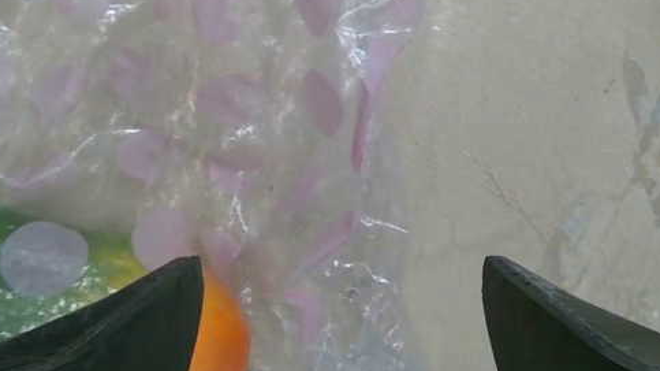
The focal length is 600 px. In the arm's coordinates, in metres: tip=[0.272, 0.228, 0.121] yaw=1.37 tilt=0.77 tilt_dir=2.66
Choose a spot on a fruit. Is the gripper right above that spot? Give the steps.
Fruit: at (33, 292)
Spot straight below the gripper: (271, 203)
Error right in the picture: about -0.082 m
Error up in the picture: about -0.018 m
Picture right, in the arm's axes = (cos(yaw), sin(yaw)) = (cos(1.37), sin(1.37)) = (0.199, 0.980)
Picture up, in the arm's axes = (-sin(yaw), cos(yaw)) = (-0.980, 0.199)
Move = error right * picture right + error up * picture up = -0.082 * (0.199, 0.980) + (-0.018) * (-0.980, 0.199) = (0.001, -0.084) m
New position = tip + move = (0.272, 0.228) + (0.001, -0.084) = (0.273, 0.144) m
Distance to move = sqrt(0.001^2 + (-0.084)^2) = 0.084 m
Lined up (within 0.02 m)? 0.084 >= 0.02, so no
